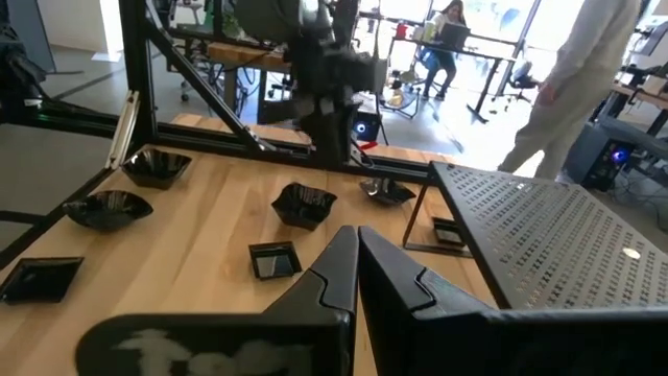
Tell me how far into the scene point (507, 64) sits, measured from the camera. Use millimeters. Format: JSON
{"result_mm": 4206}
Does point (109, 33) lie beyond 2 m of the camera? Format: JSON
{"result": true}
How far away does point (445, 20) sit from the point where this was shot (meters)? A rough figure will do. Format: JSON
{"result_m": 3.80}
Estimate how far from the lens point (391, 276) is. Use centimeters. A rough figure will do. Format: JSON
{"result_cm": 7}
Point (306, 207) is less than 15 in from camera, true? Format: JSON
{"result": false}
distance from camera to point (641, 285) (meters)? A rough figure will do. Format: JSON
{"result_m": 0.31}
